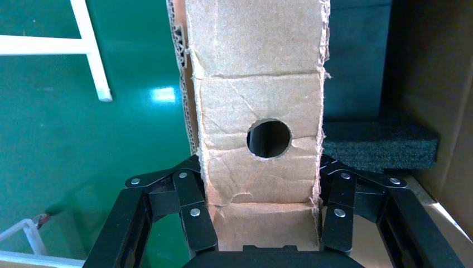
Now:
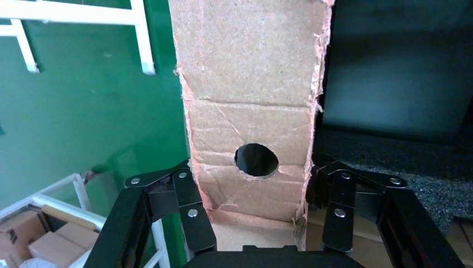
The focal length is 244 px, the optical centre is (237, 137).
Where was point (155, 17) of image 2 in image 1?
[106, 44]
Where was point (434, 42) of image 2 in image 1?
[350, 45]
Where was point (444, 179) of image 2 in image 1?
[372, 142]
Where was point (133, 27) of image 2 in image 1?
[84, 55]
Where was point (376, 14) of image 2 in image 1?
hidden
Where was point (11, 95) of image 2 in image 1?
out of view
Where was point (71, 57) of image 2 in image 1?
[12, 92]
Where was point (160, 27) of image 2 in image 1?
[112, 53]
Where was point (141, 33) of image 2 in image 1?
[94, 60]
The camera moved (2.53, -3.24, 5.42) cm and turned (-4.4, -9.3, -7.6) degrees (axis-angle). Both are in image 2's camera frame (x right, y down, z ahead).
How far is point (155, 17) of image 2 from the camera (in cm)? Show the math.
Match in image 1: (106, 44)
Lens distortion: small
With the camera's turn undone = (106, 44) rotated by (4.4, 9.3, 7.6) degrees = (164, 15)
Shift in x = 164 - 155 = 9 px, too small to triangulate
Estimated depth ≈ 124.8 cm
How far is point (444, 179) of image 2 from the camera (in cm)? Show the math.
Match in image 1: (372, 142)
Lens distortion: small
With the camera's turn undone = (372, 142) rotated by (4.4, 9.3, 7.6) degrees = (428, 145)
Shift in y = 145 - 179 = -34 px
Pixels from centre = 145 - 137 = 8 px
Depth = (focal length · move down - pixels from centre · move ahead) / shift = (244 · (-3.24) - 8 · 5.42) / (-34) = (-790.56 - 43.36) / (-34) = -833.92 / (-34) = 24.5 cm
